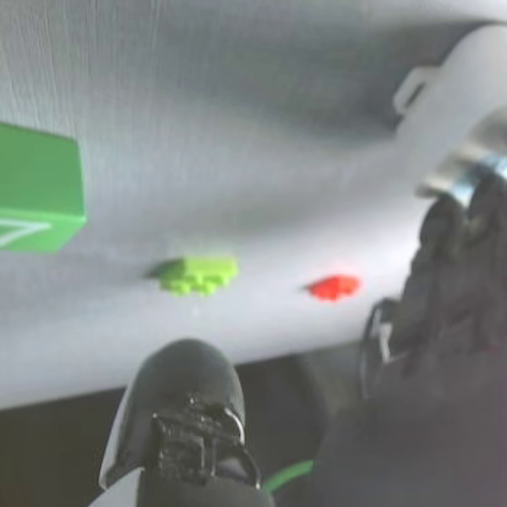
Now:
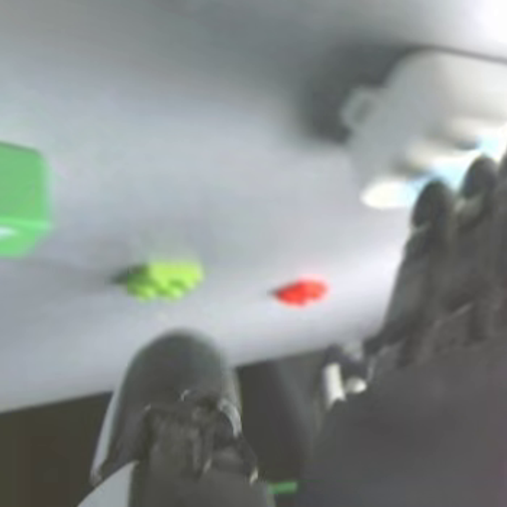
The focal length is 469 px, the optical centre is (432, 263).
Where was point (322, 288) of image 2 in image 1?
[355, 283]
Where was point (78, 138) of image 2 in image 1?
[116, 126]
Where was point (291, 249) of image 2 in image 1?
[327, 244]
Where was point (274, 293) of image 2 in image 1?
[307, 288]
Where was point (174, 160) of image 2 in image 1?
[214, 150]
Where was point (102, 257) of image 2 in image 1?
[137, 252]
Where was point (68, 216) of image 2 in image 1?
[104, 210]
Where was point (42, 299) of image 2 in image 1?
[77, 294]
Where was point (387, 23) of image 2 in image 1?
out of view
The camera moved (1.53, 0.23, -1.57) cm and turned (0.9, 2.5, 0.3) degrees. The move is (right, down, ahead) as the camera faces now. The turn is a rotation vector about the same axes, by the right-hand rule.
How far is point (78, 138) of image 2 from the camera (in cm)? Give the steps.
Match in image 1: (116, 126)
Lens distortion: small
Corrected for the turn = (116, 126) rotated by (-0.9, -2.5, -0.3) degrees = (86, 132)
Parallax in x = 86 − 78 = 8 px, too small to triangulate
Depth by eye ≈ 18.1 cm
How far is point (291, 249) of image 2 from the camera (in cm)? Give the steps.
Match in image 1: (327, 244)
Lens distortion: small
Corrected for the turn = (327, 244) rotated by (-0.9, -2.5, -0.3) degrees = (305, 252)
Parallax in x = 305 − 291 = 14 px
Pixels from centre = 305 − 432 = -127 px
Depth = (focal length × move right − pixels from centre × move ahead) ÷ parallax = (469 × 1.53 − (-127) × (-1.57)) ÷ 14 = (717.57 − 199.39) ÷ 14 = 518.18 ÷ 14 = 37.0 cm
